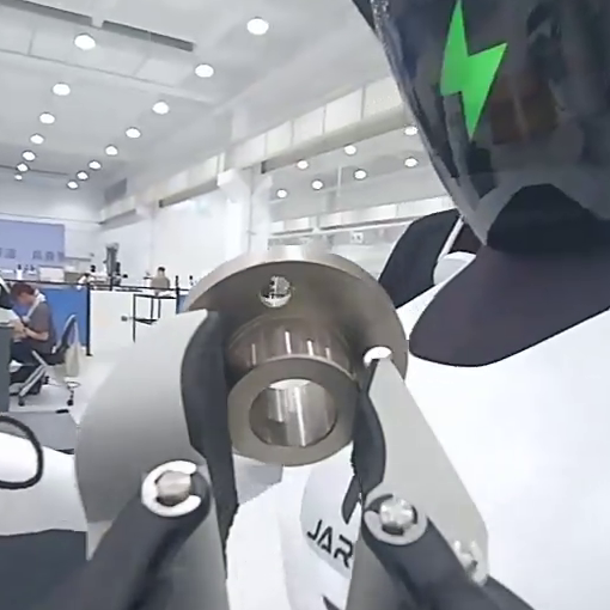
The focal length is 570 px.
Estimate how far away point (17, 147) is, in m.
7.564
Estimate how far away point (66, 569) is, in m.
1.231
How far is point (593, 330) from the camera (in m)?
0.257
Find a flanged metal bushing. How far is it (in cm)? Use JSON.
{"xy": [300, 313], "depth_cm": 12.7}
